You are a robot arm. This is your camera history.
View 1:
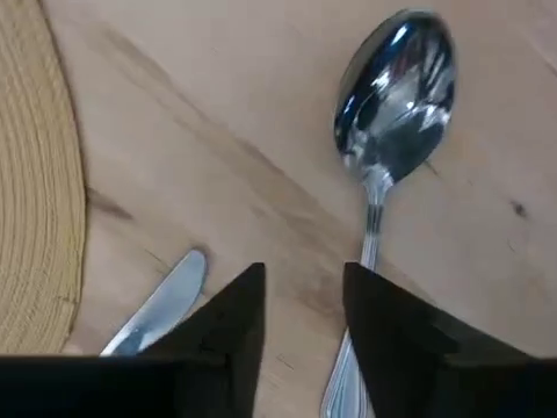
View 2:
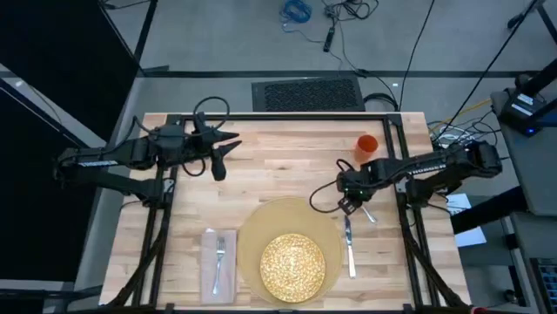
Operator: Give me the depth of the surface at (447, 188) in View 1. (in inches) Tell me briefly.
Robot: Somewhere near 5.8 inches.
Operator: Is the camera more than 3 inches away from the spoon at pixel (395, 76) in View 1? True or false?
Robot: true
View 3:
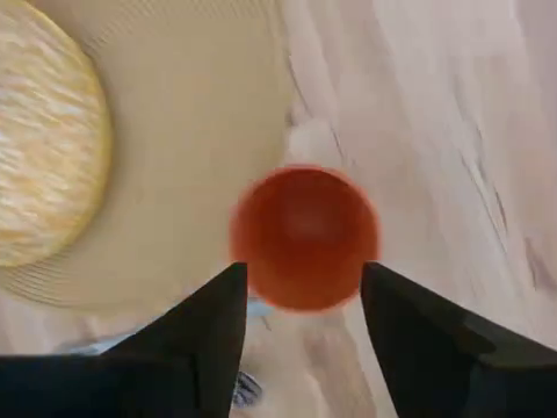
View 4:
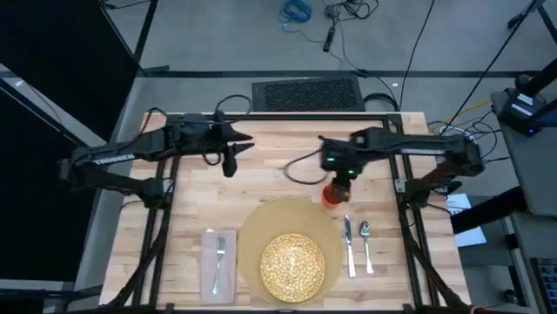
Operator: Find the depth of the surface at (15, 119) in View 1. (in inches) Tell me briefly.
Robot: Somewhere near 5.9 inches.
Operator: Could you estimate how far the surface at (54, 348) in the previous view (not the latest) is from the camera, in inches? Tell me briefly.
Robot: That's 13.3 inches.
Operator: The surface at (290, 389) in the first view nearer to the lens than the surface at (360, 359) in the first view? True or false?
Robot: false
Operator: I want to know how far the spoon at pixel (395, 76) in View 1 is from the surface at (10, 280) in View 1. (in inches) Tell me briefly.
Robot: 7.4 inches or so.
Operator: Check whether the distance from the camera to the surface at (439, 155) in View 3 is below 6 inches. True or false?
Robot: false
